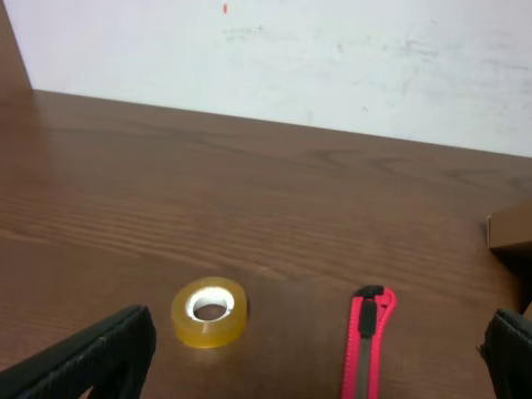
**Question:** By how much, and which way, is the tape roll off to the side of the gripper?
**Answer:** From here, 3.3 inches left.

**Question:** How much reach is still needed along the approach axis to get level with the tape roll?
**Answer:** I'd say 6.2 inches.

